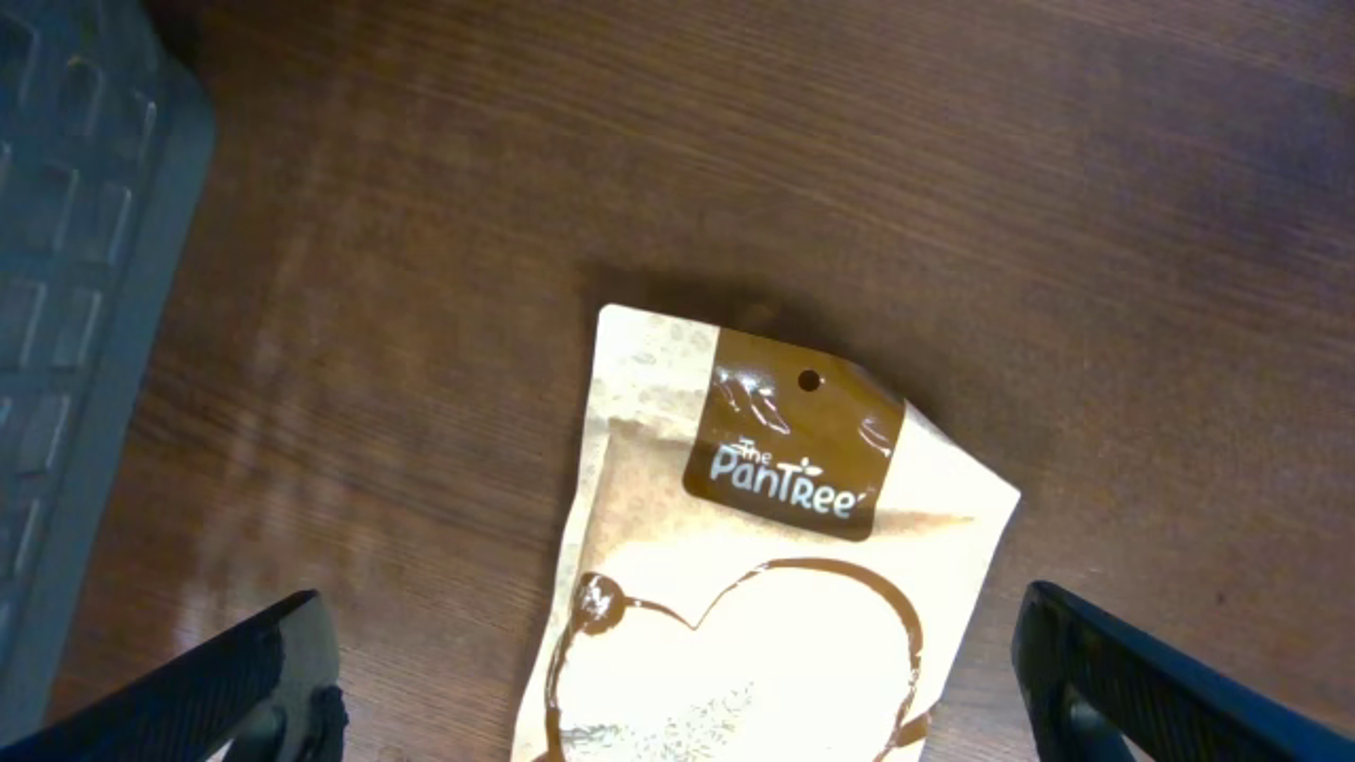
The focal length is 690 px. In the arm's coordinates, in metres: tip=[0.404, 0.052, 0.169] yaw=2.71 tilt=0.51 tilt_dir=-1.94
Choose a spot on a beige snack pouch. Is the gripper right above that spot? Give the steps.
Beige snack pouch: pixel (788, 519)
Going straight down, the gripper lands at: (691, 496)
Error right in the image ~ 0.035 m
Error up in the image ~ -0.007 m
Image right, in the arm's axes = (cos(yaw), sin(yaw)) = (cos(2.71), sin(2.71)) = (-0.908, 0.418)
Image up, in the arm's axes = (-sin(yaw), cos(yaw)) = (-0.418, -0.908)
Move = error right * image right + error up * image up = 0.035 * (-0.908, 0.418) + (-0.007) * (-0.418, -0.908) = (-0.029, 0.021) m
New position = tip + move = (0.404, 0.052) + (-0.029, 0.021) = (0.375, 0.073) m
Length of the move = sqrt((-0.029)**2 + 0.021**2) = 0.036 m
Lined up (within 0.02 m)? 0.036 >= 0.02, so no
